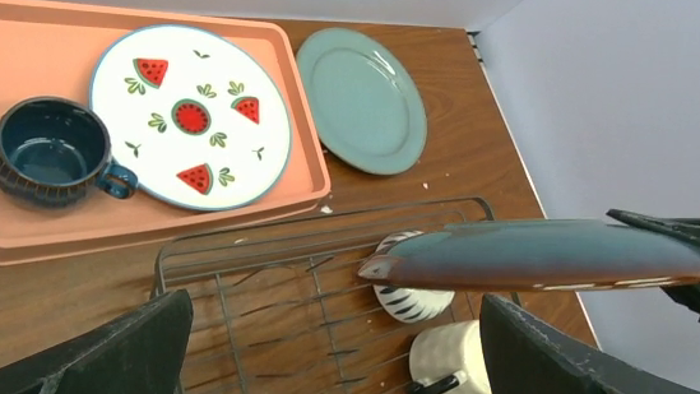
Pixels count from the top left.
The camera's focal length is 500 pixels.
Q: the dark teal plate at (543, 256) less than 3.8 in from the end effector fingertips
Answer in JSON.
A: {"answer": false}
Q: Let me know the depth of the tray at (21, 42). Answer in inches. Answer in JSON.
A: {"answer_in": 17.2}
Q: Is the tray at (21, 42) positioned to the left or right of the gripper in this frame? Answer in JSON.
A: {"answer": "left"}
